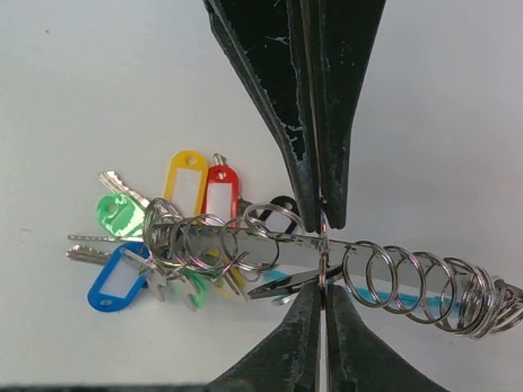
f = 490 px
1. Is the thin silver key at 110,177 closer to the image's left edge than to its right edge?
yes
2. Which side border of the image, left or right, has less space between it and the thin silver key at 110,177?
left
